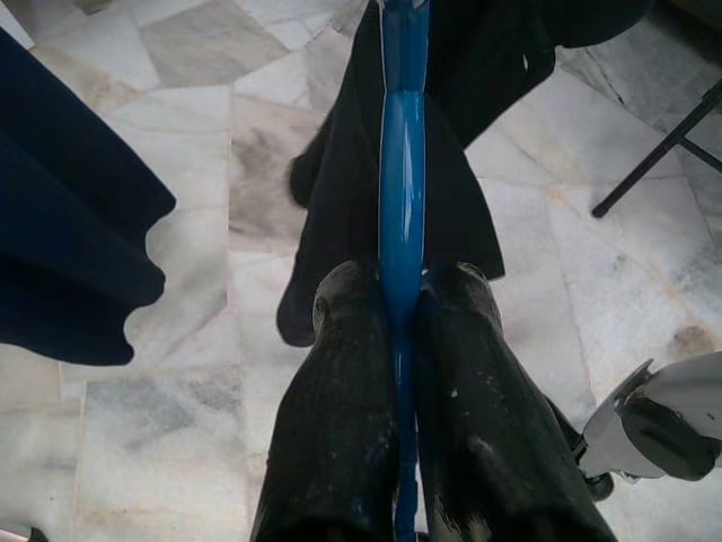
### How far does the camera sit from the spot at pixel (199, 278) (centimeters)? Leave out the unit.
80.1

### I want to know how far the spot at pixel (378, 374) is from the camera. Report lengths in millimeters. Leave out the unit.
62

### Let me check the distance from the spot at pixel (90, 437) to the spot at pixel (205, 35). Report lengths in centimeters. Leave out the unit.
85.2

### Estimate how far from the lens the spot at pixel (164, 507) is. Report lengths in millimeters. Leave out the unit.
666

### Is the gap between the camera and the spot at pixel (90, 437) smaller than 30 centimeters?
No

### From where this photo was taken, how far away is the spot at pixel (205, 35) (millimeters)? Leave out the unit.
1002

